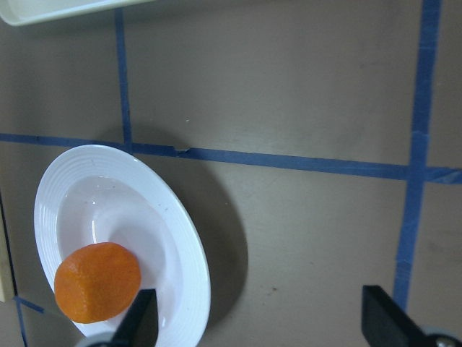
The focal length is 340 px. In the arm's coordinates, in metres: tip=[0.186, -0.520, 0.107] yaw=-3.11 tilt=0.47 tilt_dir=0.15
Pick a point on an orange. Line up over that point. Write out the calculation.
Orange: pixel (98, 278)
Going straight down, the gripper lands at: (312, 227)
Offset right in the image ≈ -0.174 m
Offset up in the image ≈ -0.054 m
Image right, in the arm's axes = (cos(yaw), sin(yaw)) = (cos(-3.11), sin(-3.11)) = (-1.000, -0.032)
Image up, in the arm's axes = (-sin(yaw), cos(yaw)) = (0.032, -1.000)
Move = offset right × image right + offset up × image up = -0.174 × (-1.000, -0.032) + (-0.054) × (0.032, -1.000) = (0.172, 0.060) m
Target = tip + move = (0.186, -0.520) + (0.172, 0.060) = (0.358, -0.460) m
Length of the move = √(0.172² + 0.060²) = 0.182 m
Lined up already (within 0.02 m)? 0.182 ≥ 0.02, so no
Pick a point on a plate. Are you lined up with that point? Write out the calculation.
Plate: pixel (98, 195)
Going straight down, the gripper lands at: (312, 227)
Offset right in the image ≈ -0.208 m
Offset up in the image ≈ 0.011 m
Image right, in the arm's axes = (cos(yaw), sin(yaw)) = (cos(-3.11), sin(-3.11)) = (-1.000, -0.032)
Image up, in the arm's axes = (-sin(yaw), cos(yaw)) = (0.032, -1.000)
Move = offset right × image right + offset up × image up = -0.208 × (-1.000, -0.032) + 0.011 × (0.032, -1.000) = (0.208, -0.004) m
Target = tip + move = (0.186, -0.520) + (0.208, -0.004) = (0.394, -0.524) m
Length of the move = √(0.208² + (-0.004)²) = 0.208 m
Lined up (within 0.02 m)? 0.208 ≥ 0.02, so no
